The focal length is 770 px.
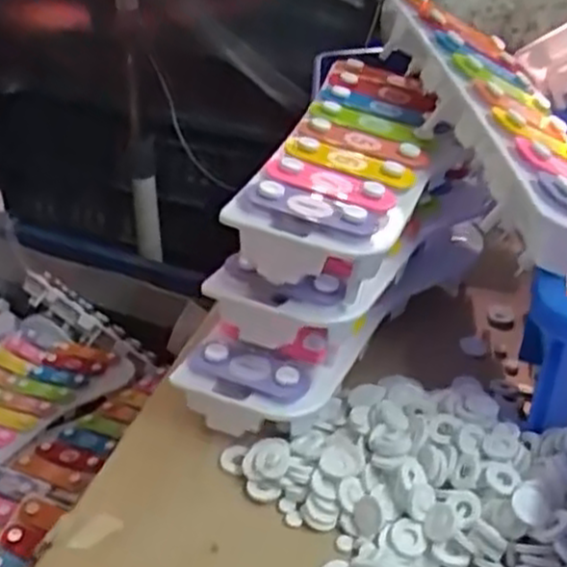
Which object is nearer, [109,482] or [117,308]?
[109,482]

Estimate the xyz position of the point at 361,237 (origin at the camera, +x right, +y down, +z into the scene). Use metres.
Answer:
(0.032, -0.019, 0.309)

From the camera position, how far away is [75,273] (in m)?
1.04

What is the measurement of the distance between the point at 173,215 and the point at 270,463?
3.916ft

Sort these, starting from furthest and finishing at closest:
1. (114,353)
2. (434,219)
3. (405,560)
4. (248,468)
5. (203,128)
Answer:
(203,128) → (114,353) → (434,219) → (248,468) → (405,560)

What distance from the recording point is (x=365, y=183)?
341 millimetres

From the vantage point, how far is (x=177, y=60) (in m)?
1.23

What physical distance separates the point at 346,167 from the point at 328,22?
2.561 ft

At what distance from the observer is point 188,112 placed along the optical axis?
1347mm

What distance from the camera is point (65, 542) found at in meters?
0.33

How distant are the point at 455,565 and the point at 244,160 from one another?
1060 millimetres

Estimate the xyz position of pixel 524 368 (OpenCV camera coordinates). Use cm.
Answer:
(13.2, 4.6, 41.5)

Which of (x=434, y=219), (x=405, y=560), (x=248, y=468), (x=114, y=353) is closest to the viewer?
(x=405, y=560)

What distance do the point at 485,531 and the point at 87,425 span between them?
2.034 feet

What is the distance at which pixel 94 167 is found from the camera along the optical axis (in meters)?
1.43

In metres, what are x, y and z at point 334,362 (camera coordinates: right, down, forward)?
(0.024, 0.037, 0.364)

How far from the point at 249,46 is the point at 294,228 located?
0.88m

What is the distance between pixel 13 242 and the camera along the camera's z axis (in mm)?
1044

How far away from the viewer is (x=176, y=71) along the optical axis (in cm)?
127.0

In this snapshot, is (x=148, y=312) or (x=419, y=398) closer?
(x=419, y=398)

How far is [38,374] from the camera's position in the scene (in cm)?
91.7

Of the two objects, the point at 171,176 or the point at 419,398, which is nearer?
the point at 419,398

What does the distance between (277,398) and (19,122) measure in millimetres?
1297
